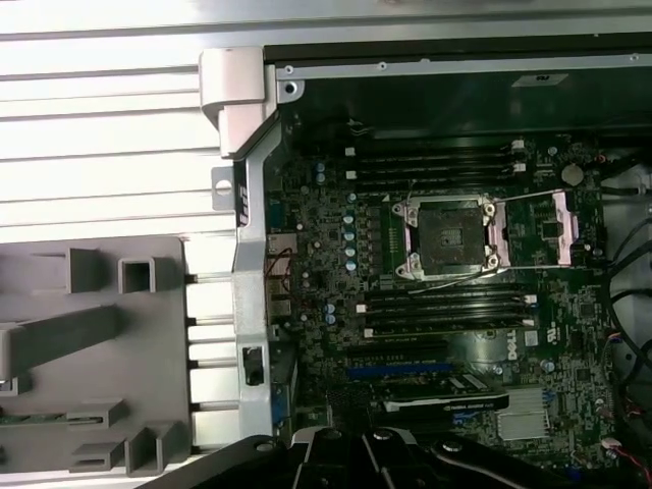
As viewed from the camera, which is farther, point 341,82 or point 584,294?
point 584,294

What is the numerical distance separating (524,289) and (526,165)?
113 millimetres

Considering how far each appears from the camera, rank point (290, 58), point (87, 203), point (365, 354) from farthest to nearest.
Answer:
point (87, 203), point (365, 354), point (290, 58)

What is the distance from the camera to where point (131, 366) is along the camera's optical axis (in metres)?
0.368

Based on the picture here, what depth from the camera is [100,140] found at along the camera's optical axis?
1.246 ft

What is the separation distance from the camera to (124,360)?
1.208 ft

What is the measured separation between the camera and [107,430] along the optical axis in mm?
364

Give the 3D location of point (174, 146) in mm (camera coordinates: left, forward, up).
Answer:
(141, 381, 97)

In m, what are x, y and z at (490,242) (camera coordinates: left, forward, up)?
(-0.148, 0.358, 0.005)

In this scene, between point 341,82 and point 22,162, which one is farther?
point 22,162

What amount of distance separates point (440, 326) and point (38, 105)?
0.428 metres

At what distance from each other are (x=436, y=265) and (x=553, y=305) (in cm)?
11.5

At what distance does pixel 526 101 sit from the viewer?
0.283 metres

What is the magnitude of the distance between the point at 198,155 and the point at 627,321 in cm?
43.5

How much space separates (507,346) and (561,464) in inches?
4.58

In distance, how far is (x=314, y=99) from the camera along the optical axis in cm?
25.1

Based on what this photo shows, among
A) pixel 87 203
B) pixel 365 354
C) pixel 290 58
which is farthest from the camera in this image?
pixel 87 203

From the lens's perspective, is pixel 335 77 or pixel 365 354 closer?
pixel 335 77

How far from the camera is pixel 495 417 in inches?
14.05

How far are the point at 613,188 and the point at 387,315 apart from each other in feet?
0.813

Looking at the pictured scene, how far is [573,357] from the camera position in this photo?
362mm

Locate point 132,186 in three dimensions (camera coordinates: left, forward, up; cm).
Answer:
(18.0, 37.9, 5.8)

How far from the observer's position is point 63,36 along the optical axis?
15.07 inches
